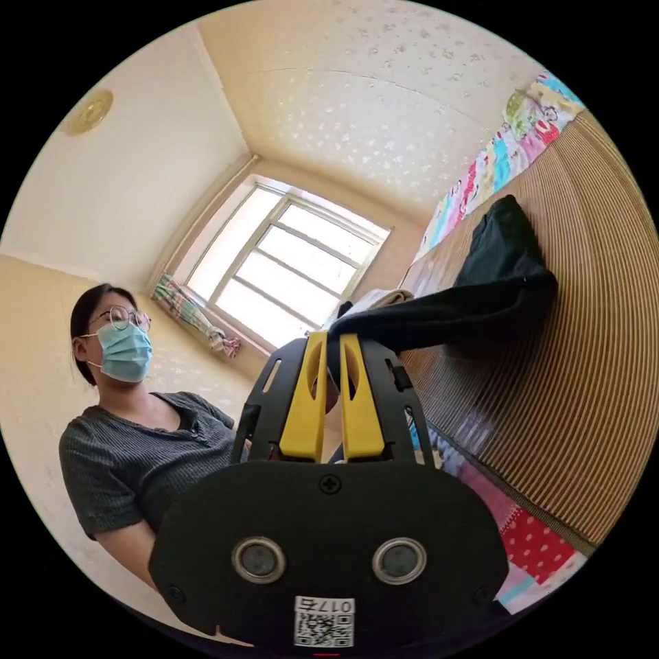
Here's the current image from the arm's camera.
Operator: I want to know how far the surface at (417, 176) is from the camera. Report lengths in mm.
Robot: That's 1192 mm.
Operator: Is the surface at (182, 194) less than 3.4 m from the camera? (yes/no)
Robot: Yes.
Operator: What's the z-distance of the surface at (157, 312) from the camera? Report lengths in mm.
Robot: That's 1707 mm.
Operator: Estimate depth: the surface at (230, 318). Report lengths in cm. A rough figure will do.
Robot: Depth: 204 cm.
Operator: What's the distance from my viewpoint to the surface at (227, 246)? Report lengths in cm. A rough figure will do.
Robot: About 215 cm from the camera.
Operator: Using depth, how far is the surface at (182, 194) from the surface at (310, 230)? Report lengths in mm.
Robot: Estimated: 1711 mm.
